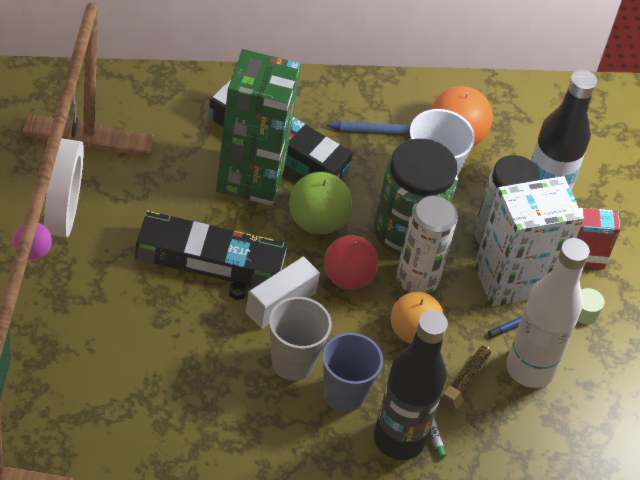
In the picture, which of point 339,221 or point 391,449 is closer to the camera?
point 391,449

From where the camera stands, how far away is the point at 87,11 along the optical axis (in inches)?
82.02

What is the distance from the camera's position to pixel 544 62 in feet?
8.896

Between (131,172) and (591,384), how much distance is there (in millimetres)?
617

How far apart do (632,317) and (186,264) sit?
21.37 inches

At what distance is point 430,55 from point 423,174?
0.581 m

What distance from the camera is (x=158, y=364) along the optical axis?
209.4 cm

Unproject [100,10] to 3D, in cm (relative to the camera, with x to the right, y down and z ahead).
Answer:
(-30.7, -32.1, 255.9)

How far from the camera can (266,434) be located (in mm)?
2055

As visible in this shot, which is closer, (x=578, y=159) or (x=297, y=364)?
(x=297, y=364)

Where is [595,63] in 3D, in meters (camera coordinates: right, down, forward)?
(0.410, -0.263, 2.721)

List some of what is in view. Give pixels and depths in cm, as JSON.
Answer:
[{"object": "cup", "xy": [350, 370], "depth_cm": 209.9}, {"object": "box", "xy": [208, 249], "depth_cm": 215.7}]

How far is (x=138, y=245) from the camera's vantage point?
215.6 cm

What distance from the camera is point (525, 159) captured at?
2179 millimetres

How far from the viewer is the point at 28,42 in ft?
8.532

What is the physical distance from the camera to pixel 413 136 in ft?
7.380

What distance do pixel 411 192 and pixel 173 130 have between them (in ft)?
1.148
